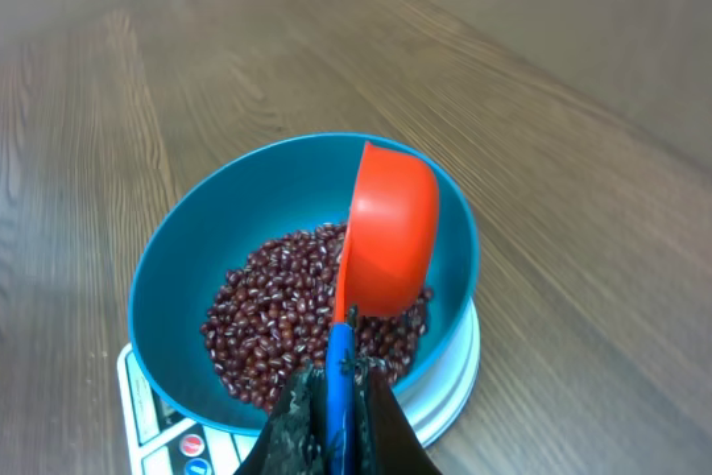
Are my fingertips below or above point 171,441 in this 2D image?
above
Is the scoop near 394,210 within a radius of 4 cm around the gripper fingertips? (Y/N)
N
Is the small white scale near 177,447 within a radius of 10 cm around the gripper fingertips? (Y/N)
N
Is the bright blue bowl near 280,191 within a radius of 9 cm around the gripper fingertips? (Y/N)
N
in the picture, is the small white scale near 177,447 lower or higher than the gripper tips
lower
